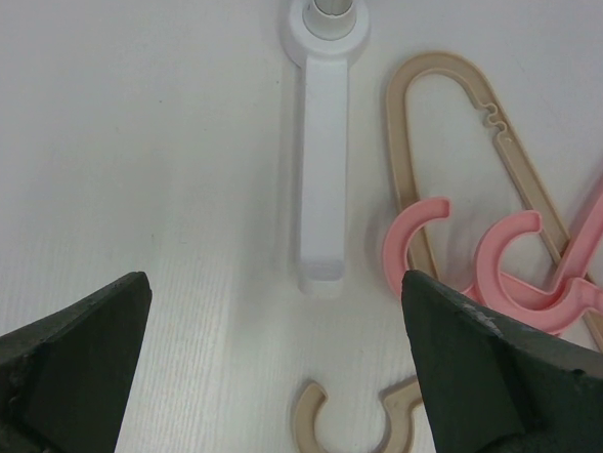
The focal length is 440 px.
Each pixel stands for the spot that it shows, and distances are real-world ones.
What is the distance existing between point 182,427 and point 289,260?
0.424 feet

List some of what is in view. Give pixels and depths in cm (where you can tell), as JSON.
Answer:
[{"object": "tan hook", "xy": [306, 421], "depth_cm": 28.8}, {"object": "tan hanger", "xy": [436, 60]}]

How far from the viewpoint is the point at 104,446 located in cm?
10.7

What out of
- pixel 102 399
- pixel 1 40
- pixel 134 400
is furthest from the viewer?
pixel 1 40

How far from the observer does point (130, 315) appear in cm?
12.6

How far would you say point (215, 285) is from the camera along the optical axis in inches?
11.70

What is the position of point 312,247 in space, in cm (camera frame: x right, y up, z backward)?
(0.7, -1.3, -28.1)

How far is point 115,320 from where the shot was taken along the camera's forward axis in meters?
0.113

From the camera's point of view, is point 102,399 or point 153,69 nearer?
point 102,399

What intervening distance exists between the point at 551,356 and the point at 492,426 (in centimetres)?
2.0

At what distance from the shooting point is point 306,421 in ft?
0.944

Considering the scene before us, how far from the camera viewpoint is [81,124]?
30.6 centimetres

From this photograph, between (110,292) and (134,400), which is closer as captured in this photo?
(110,292)

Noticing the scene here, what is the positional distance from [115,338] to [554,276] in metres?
0.288

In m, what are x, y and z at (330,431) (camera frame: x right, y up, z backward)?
(0.018, -0.134, -0.289)

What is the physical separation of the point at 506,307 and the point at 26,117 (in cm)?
35.1

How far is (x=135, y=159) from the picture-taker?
1.002 feet

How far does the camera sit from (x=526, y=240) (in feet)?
1.027
